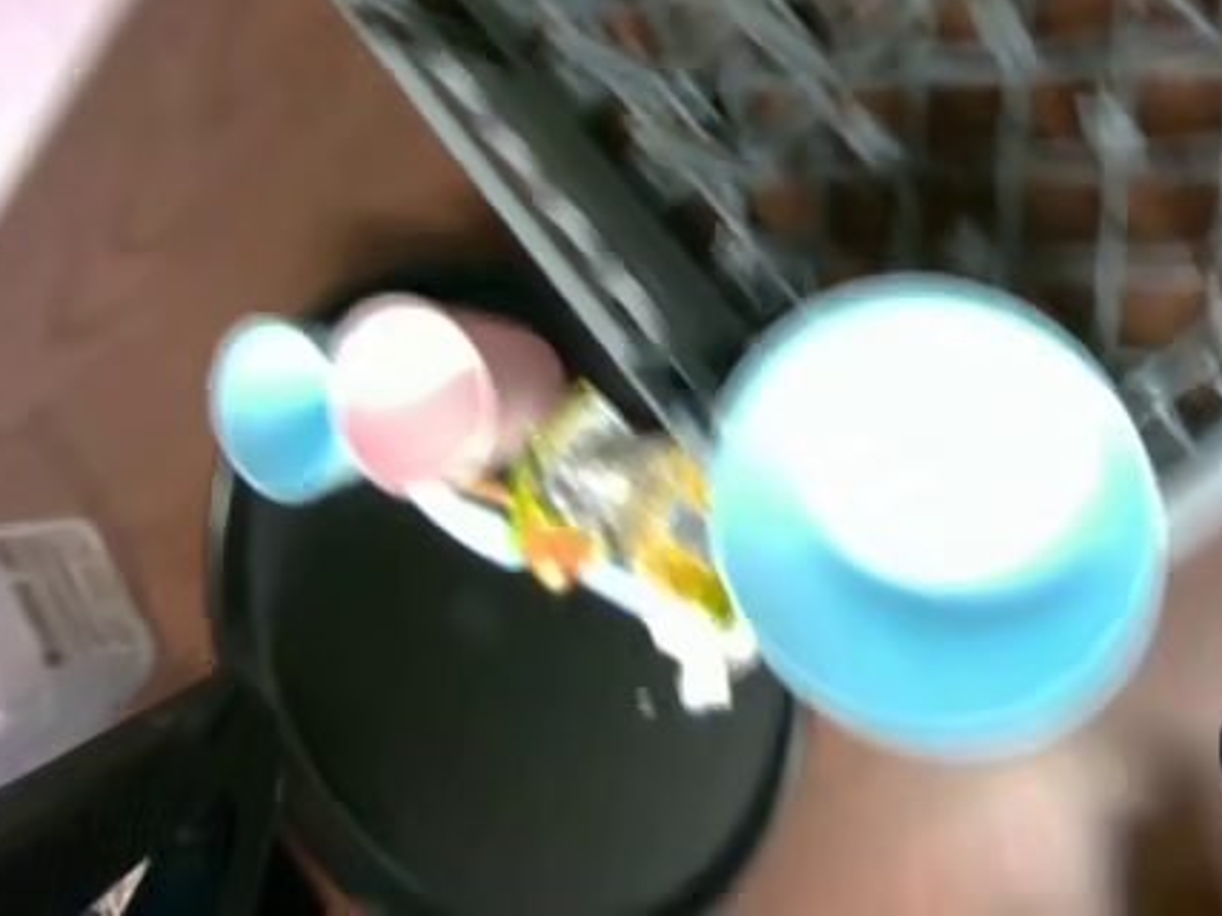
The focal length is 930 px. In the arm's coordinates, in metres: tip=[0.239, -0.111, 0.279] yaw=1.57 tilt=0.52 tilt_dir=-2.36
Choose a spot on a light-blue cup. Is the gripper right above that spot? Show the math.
Light-blue cup: pixel (942, 528)
Going straight down, the gripper lands at: (1006, 472)
Error right in the image ≈ -0.019 m
Error up in the image ≈ -0.019 m
Image right, in the arm's axes = (cos(yaw), sin(yaw)) = (cos(1.57), sin(1.57)) = (0.001, 1.000)
Image up, in the arm's axes = (-sin(yaw), cos(yaw)) = (-1.000, 0.001)
Move = error right × image right + error up × image up = -0.019 × (0.001, 1.000) + (-0.019) × (-1.000, 0.001) = (0.019, -0.019) m
Goal = tip + move = (0.239, -0.111) + (0.019, -0.019) = (0.258, -0.130) m
Distance to move = √(0.019² + (-0.019)²) = 0.027 m
Lined up (within 0.02 m)? 0.027 ≥ 0.02, so no
